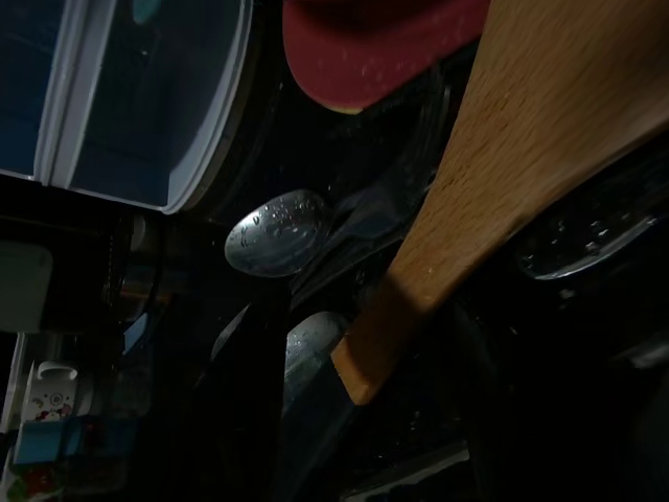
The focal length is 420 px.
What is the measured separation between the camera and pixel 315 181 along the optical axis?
21.7cm

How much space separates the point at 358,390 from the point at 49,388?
0.72m

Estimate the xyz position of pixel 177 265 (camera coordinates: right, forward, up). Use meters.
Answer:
(-0.171, 0.455, -0.013)

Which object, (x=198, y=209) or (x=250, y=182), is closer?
(x=250, y=182)

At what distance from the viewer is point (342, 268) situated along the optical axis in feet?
0.58

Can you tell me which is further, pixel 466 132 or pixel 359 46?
pixel 359 46

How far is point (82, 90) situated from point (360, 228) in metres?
0.23

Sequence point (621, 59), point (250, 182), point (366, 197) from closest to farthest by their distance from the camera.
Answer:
point (621, 59) → point (366, 197) → point (250, 182)

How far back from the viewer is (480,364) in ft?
0.25

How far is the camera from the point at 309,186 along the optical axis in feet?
0.72

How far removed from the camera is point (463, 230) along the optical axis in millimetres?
88

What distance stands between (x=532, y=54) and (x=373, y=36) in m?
0.10

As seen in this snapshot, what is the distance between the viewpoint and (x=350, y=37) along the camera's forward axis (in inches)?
6.66

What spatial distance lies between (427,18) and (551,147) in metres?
0.09

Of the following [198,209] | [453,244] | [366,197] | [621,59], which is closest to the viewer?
[621,59]

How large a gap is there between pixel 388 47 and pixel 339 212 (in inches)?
2.72

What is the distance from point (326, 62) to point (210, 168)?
0.19 m

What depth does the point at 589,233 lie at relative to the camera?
8.6 cm

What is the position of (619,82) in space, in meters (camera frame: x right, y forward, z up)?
(0.048, 0.068, 0.029)

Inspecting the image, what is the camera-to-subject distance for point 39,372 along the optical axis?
64.2 centimetres

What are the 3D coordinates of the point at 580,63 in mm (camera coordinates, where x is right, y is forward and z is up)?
(43, 71, 33)

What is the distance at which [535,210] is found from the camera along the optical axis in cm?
7.9

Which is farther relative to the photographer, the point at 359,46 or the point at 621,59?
the point at 359,46
